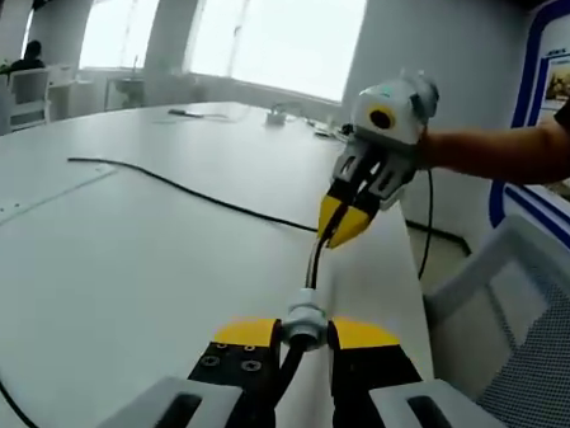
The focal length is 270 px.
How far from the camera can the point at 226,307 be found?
253 mm

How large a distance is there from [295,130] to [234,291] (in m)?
1.127

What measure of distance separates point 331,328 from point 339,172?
0.206 meters

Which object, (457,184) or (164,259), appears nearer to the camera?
(164,259)

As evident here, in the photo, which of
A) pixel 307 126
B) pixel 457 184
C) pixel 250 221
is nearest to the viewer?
pixel 250 221

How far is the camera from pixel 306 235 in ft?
1.352

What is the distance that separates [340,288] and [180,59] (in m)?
3.092

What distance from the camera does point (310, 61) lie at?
2182mm

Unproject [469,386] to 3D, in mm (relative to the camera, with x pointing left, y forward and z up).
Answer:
(-175, 176, -174)

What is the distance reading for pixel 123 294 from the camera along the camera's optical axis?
22.7 cm

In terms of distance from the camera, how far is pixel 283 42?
2.178 meters

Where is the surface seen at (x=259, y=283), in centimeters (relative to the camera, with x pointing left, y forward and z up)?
(2.9, 29.6, -7.9)

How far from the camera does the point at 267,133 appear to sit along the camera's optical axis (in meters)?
1.056

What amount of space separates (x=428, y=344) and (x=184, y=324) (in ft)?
0.836

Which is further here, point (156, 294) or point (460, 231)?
point (460, 231)

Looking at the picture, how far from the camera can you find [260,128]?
43.61 inches

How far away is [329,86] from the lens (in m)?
2.219
